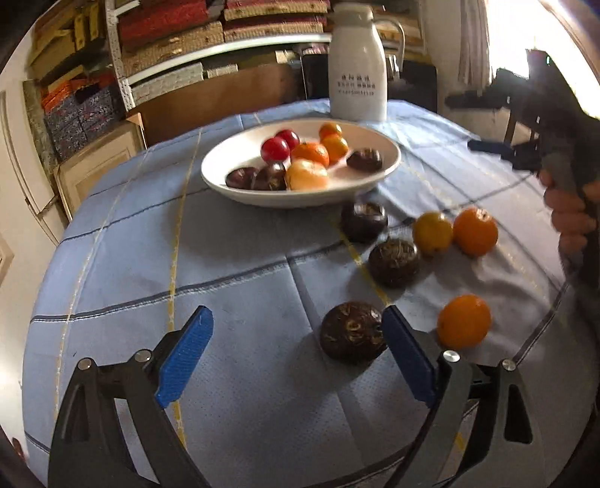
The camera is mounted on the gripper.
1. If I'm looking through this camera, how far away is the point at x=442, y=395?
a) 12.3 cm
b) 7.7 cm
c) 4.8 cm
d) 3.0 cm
c
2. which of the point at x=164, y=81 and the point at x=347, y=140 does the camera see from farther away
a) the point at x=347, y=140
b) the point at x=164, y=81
b
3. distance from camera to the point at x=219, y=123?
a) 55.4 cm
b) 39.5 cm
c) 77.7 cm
a
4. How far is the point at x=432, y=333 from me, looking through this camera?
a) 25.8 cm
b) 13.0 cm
b
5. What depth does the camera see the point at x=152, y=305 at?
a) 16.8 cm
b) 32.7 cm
a
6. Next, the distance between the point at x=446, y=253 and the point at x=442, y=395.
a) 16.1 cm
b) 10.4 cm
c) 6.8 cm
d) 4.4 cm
a
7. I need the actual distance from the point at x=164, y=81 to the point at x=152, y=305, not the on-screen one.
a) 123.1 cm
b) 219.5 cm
a
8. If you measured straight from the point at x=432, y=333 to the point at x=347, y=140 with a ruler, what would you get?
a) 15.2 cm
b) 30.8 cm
b
